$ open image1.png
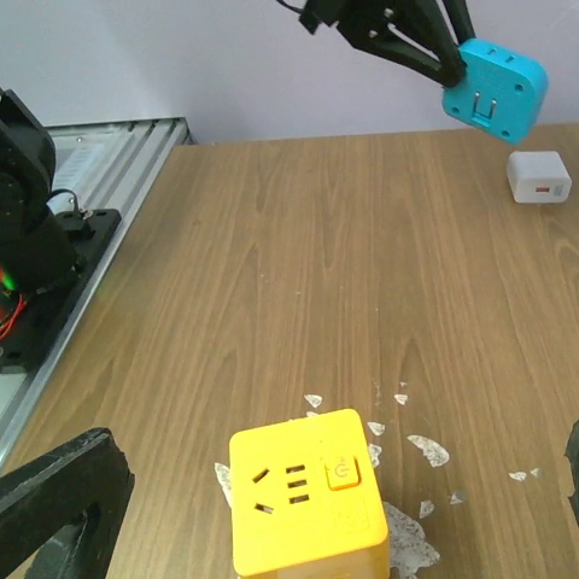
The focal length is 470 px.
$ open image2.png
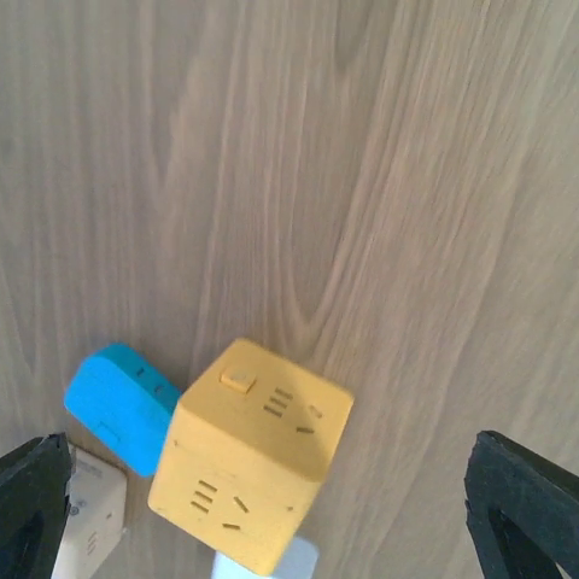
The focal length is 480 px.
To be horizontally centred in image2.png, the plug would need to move right.
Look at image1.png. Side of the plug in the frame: right.
